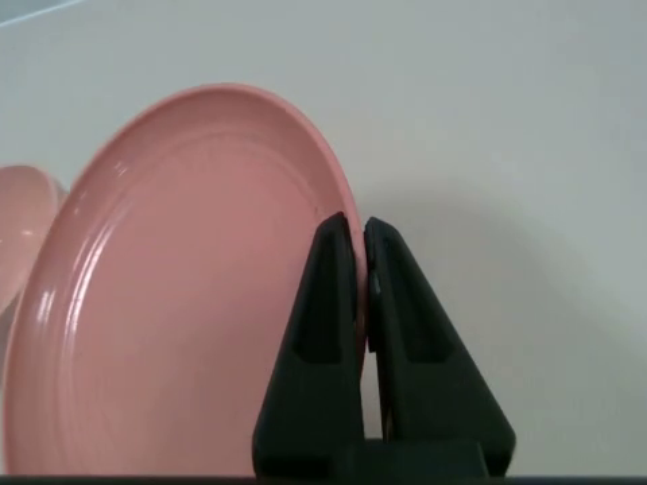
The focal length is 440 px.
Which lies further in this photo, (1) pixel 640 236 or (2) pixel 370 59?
(2) pixel 370 59

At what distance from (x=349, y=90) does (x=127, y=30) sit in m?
0.320

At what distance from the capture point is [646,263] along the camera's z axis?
18.5 cm

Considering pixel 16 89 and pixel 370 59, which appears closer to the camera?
pixel 370 59

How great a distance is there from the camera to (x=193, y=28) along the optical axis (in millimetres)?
432

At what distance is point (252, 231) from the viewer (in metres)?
0.151

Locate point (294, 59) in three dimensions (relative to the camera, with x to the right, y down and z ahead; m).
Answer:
(-0.023, -0.145, 0.347)

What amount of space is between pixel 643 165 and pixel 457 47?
142 millimetres

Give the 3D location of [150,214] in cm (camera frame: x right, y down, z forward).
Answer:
(-6.8, -1.1, 17.3)

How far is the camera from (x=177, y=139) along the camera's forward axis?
168 mm

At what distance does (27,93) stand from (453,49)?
0.461 m

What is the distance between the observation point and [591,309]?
0.183m

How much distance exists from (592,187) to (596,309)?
0.207ft

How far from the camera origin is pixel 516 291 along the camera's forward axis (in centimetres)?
19.7

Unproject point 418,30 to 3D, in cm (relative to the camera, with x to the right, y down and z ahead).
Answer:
(6.9, -15.4, 31.5)

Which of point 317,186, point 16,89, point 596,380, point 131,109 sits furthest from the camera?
point 16,89

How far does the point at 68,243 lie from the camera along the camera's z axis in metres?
0.179

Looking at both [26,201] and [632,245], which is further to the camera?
[26,201]

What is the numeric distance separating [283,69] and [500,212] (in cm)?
21.2

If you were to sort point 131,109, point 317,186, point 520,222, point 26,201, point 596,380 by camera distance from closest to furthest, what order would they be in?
point 317,186, point 596,380, point 520,222, point 26,201, point 131,109

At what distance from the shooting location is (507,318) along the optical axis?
19.3cm

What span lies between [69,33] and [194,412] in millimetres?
569

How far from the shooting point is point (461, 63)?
0.929ft
